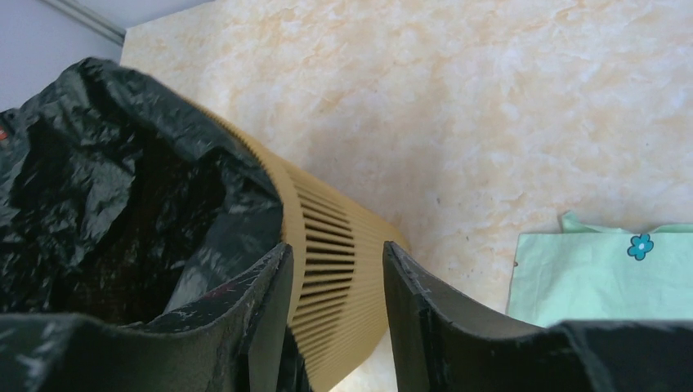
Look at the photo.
is the spot at pixel <71, 74> closer than 100 millimeters to the camera
Answer in JSON. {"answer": false}
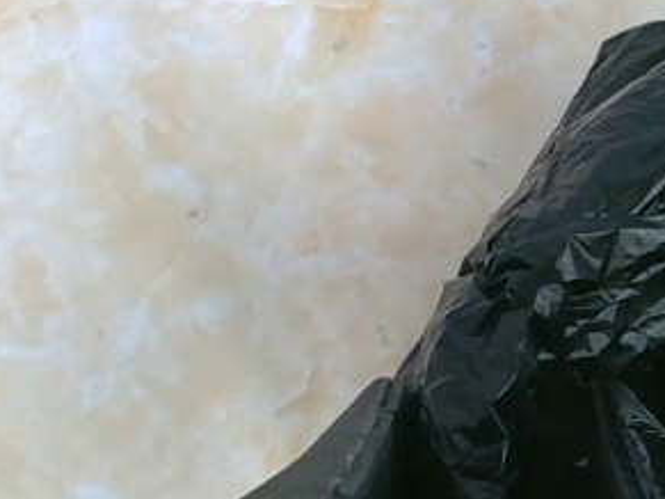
is the spot at pixel <533, 268> closer than 300 millimeters to the camera
Answer in JSON. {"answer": true}
